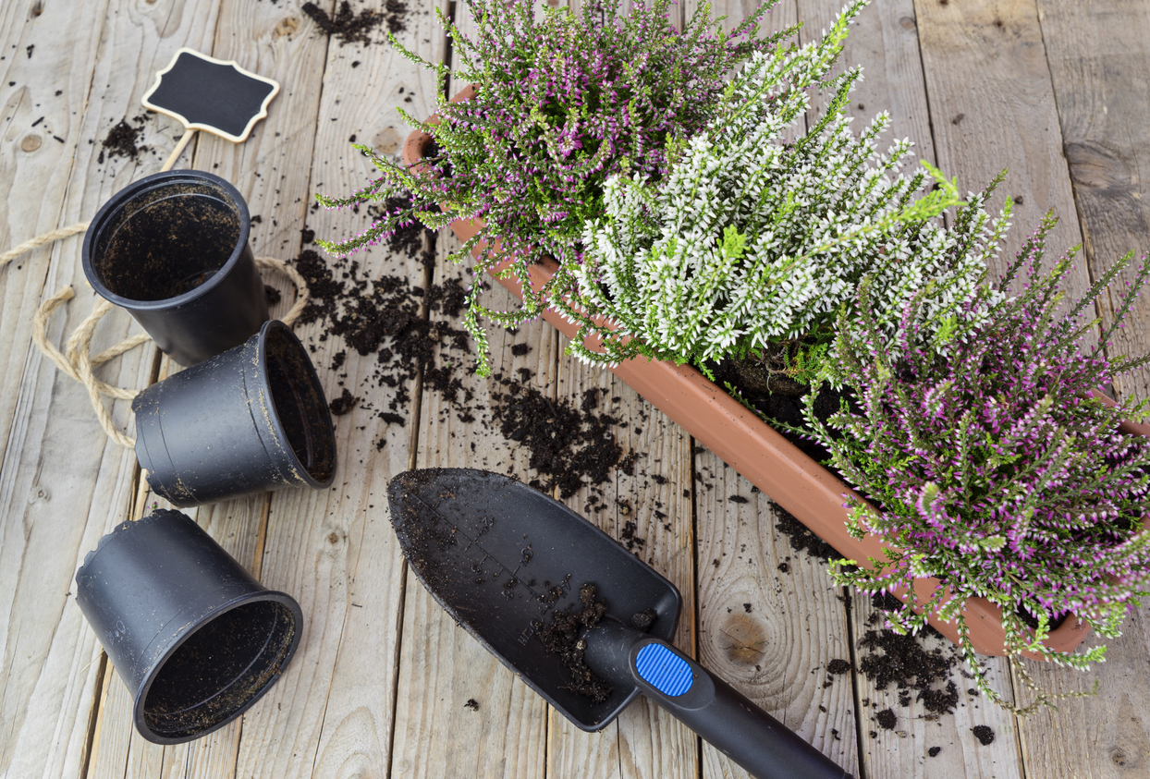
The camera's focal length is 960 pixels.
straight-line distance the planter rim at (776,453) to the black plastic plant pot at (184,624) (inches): 12.0
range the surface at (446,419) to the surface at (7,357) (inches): 11.1
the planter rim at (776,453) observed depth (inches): 19.1
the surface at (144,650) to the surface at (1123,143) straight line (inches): 26.4
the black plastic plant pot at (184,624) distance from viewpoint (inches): 18.7
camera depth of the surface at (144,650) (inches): 18.7
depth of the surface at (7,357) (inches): 23.8
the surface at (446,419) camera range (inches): 22.8
